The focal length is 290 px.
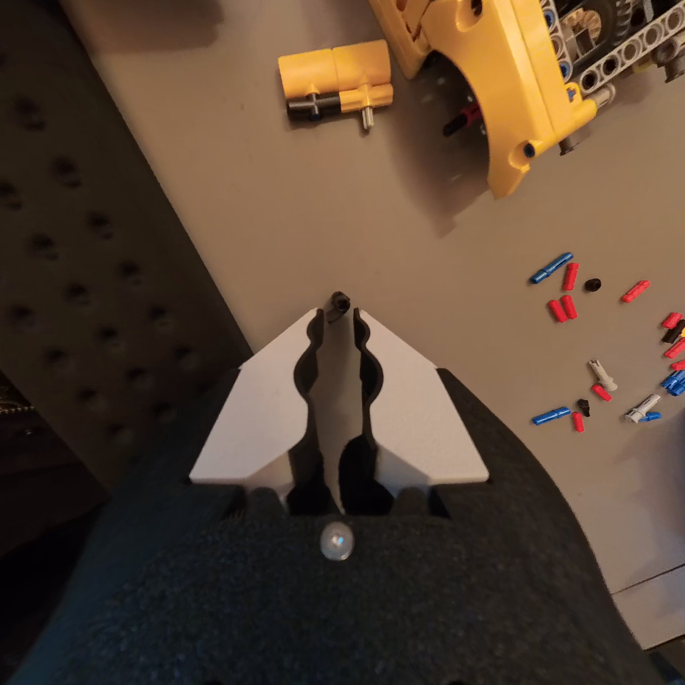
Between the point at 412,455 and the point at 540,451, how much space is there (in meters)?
0.20

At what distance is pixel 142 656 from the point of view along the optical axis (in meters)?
0.04

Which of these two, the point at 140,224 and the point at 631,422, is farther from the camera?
the point at 631,422

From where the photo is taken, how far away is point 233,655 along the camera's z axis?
1.50 inches

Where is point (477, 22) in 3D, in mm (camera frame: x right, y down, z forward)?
(44, -105, 95)

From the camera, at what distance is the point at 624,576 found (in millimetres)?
258

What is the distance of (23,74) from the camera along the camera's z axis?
0.11 metres

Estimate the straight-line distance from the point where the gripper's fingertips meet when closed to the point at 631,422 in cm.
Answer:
22.7

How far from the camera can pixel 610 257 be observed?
16.8 centimetres

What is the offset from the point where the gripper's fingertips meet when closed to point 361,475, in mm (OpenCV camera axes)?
(14, 107, 47)

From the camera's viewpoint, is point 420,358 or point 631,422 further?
point 631,422

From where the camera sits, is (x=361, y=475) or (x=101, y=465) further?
(x=361, y=475)

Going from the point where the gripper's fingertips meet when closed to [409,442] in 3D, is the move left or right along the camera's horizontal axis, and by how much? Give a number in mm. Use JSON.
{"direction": "right", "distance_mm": 17}

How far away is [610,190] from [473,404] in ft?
0.55

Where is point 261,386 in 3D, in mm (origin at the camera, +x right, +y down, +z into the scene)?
(-25, 14, 87)

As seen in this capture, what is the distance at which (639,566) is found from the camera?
25.6 cm

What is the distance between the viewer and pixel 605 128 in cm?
14.7

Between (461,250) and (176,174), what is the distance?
0.492 feet

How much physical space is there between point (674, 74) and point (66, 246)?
260mm

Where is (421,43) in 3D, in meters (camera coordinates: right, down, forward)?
(0.031, -0.119, 0.114)

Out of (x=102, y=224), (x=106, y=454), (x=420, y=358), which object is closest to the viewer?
(x=420, y=358)

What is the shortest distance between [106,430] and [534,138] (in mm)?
225

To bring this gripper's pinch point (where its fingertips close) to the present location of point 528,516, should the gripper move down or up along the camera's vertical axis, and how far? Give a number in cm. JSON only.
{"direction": "down", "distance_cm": 4.9}

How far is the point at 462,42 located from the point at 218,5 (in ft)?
0.34

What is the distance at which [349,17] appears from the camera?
125mm

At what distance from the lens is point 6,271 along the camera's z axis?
0.12 meters

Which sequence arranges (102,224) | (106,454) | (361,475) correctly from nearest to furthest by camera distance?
(102,224), (106,454), (361,475)
